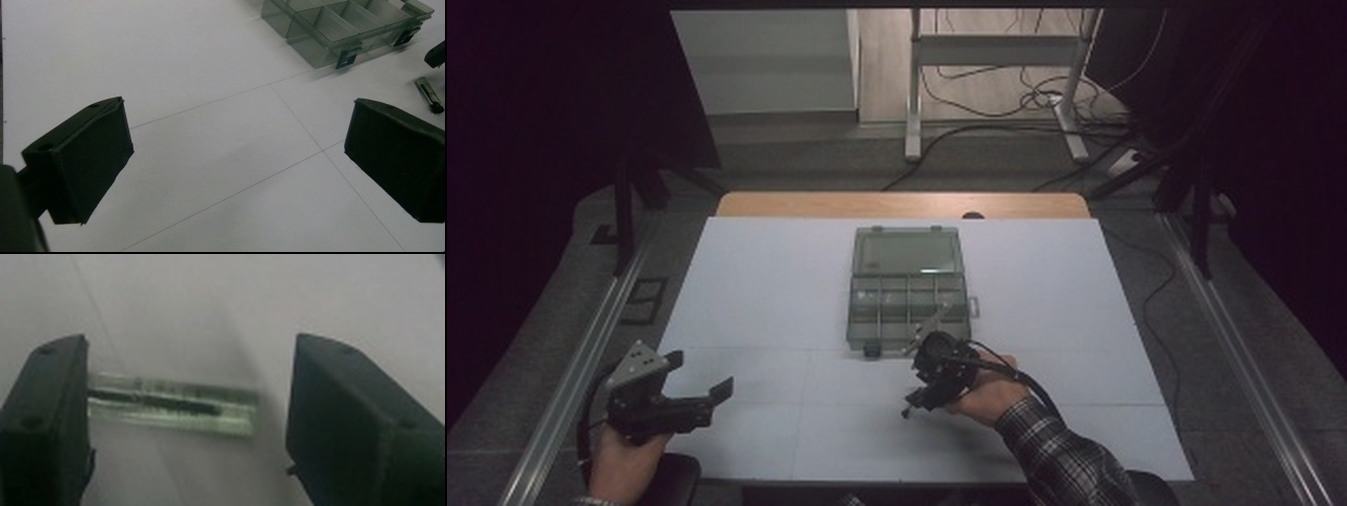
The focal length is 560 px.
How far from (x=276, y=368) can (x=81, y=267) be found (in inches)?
2.08

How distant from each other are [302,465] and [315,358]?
19 mm

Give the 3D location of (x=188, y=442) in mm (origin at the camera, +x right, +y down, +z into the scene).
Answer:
(-8, 14, 131)

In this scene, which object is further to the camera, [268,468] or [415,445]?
[268,468]

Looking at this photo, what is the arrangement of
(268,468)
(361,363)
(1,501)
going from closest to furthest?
1. (1,501)
2. (361,363)
3. (268,468)

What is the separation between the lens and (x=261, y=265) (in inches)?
5.32

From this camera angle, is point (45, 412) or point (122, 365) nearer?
point (45, 412)

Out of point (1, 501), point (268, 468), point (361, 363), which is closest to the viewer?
point (1, 501)

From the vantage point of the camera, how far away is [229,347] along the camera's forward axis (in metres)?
0.133

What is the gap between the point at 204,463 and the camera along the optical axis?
0.130m

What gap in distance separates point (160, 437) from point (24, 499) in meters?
0.060

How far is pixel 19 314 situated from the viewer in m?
0.131

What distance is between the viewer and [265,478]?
131mm

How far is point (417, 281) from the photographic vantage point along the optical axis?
0.136 metres

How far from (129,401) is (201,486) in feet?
0.084

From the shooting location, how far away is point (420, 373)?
13.4 cm

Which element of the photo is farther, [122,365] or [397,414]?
[122,365]

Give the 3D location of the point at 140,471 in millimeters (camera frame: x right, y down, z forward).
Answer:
(-19, 21, 130)

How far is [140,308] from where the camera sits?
0.133 m

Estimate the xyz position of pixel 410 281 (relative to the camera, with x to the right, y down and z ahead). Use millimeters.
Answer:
(43, -23, 136)

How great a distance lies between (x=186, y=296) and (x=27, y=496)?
73 millimetres

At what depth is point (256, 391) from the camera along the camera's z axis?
0.433 ft

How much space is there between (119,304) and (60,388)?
56 millimetres
